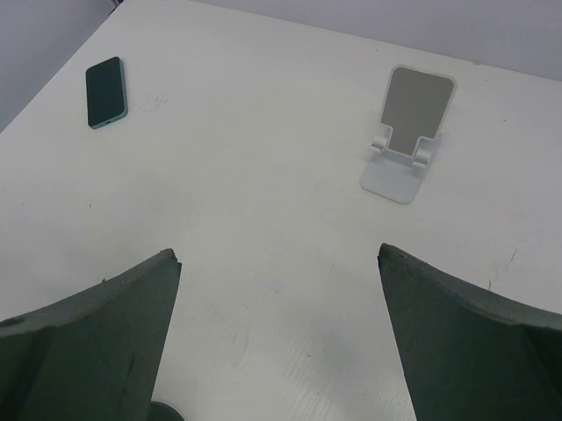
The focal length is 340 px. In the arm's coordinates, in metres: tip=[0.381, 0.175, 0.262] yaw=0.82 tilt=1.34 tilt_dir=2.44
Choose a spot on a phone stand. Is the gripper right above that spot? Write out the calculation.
Phone stand: at (418, 96)
Where the gripper would land: (329, 330)
Offset right in the picture ≈ 0.110 m
Offset up in the picture ≈ 0.206 m
Picture right, in the arm's axes = (cos(yaw), sin(yaw)) = (cos(0.82), sin(0.82)) = (0.682, 0.731)
Picture up, in the arm's axes = (-sin(yaw), cos(yaw)) = (-0.731, 0.682)
Move = offset right * picture right + offset up * picture up = 0.110 * (0.682, 0.731) + 0.206 * (-0.731, 0.682) = (-0.076, 0.221) m
Target = tip + move = (0.381, 0.175) + (-0.076, 0.221) = (0.305, 0.396) m
Length of the move = sqrt((-0.076)^2 + 0.221^2) = 0.234 m
Lined up (within 0.02 m)? 0.234 >= 0.02, so no
